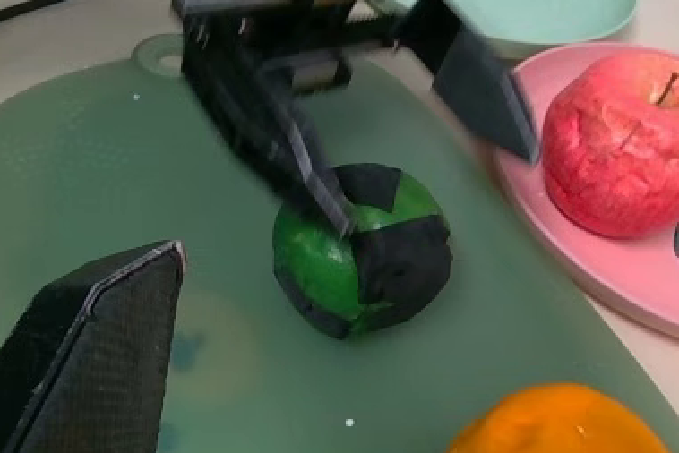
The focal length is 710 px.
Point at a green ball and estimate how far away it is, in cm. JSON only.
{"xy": [364, 282], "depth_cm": 22.5}
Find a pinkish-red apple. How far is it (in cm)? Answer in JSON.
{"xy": [635, 133], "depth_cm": 28.3}
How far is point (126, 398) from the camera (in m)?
0.078
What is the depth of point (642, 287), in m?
0.296
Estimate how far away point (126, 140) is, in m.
0.300
